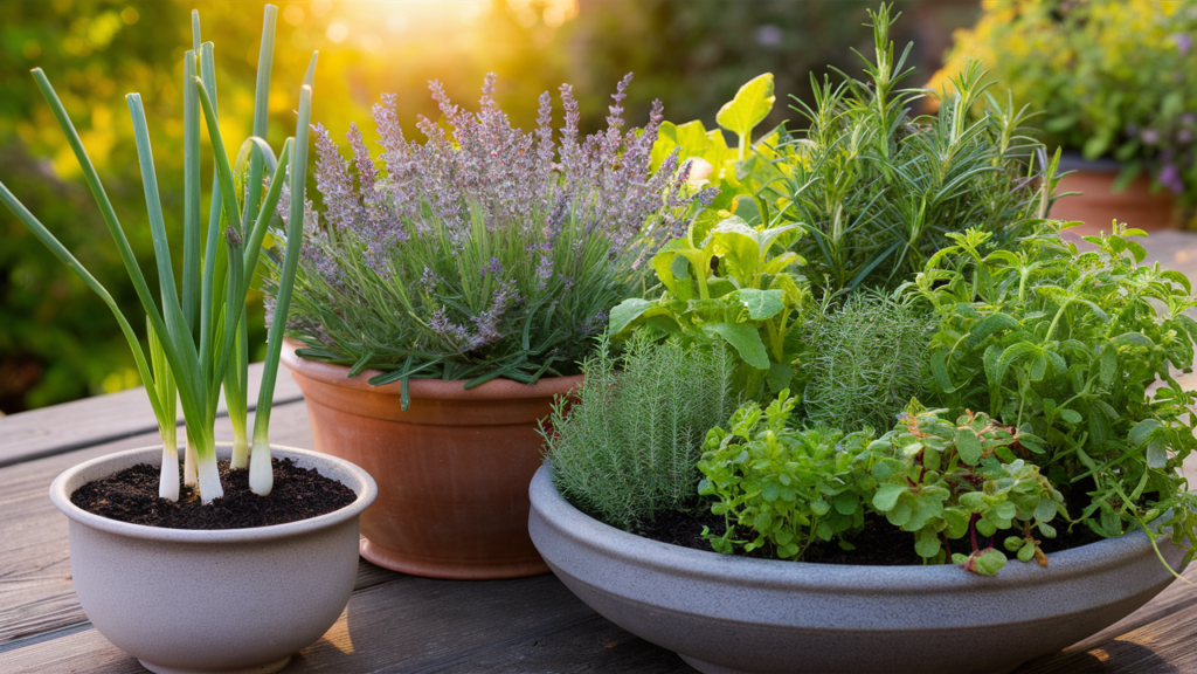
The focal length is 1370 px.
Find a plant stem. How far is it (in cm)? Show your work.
Pixel: (285, 287)
Edges: (256, 492), (313, 53)
Span in the image = √((313 − 256)² + (492 − 53)²) = 443 px
Physical span ≈ 24.3 cm
Depth = focal length × physical span / span in the image = 1370 × 24.3 / 443 = 75.1 cm
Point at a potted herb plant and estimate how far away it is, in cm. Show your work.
Pixel: (465, 314)
Edges: (380, 562), (545, 94)
Span in the image = √((545 − 380)² + (562 − 94)²) = 496 px
Physical span ≈ 31.3 cm
Depth = focal length × physical span / span in the image = 1370 × 31.3 / 496 = 86.5 cm
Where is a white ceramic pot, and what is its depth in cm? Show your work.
Pixel: (213, 575)
Edges: (71, 575), (354, 575)
Span in the image = 354 − 71 = 283 px
Physical span ≈ 14.7 cm
Depth = focal length × physical span / span in the image = 1370 × 14.7 / 283 = 71.2 cm
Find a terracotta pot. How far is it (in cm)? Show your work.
Pixel: (436, 466)
Edges: (283, 352), (546, 566)
Span in the image = √((546 − 283)² + (566 − 352)²) = 339 px
Physical span ≈ 21.2 cm
Depth = focal length × physical span / span in the image = 1370 × 21.2 / 339 = 85.7 cm
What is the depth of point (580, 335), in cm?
88.6
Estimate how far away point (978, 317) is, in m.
0.725
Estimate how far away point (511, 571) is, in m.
0.879
